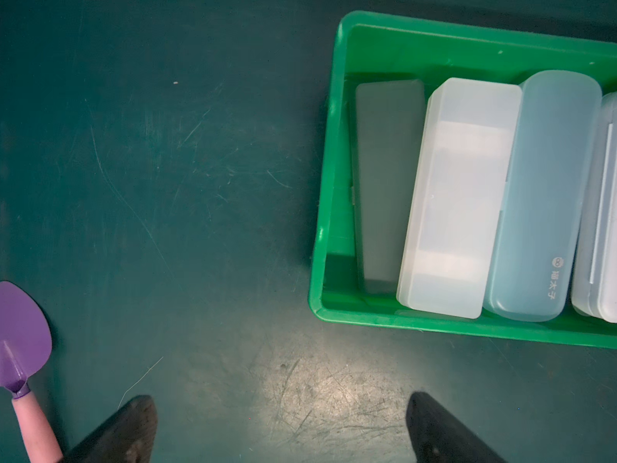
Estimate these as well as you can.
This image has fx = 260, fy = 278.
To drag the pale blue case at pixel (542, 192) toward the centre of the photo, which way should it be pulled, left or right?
left
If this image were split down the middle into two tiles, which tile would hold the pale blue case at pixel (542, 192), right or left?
right
